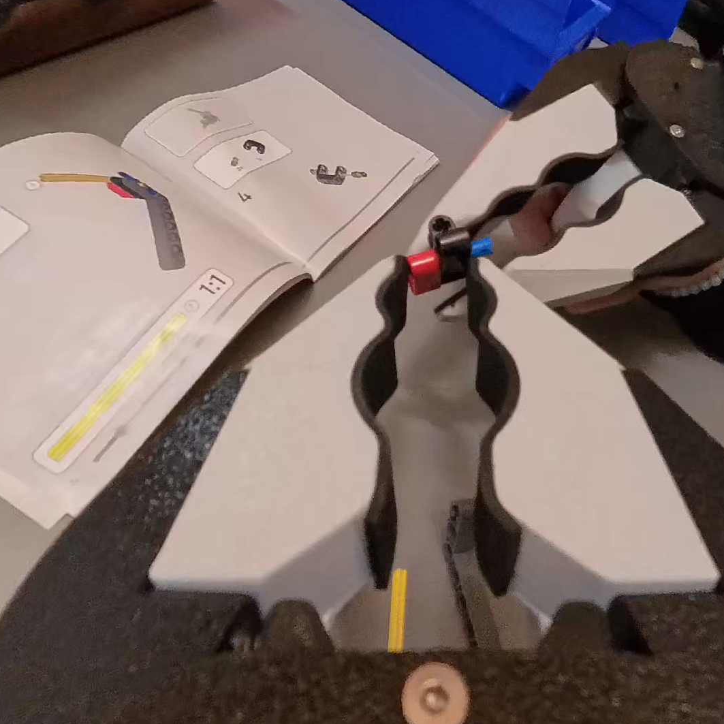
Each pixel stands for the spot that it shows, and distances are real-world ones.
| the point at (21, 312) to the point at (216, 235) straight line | 65 millimetres |
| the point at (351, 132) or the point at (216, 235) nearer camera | The point at (216, 235) |
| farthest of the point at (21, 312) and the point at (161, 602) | The point at (21, 312) |
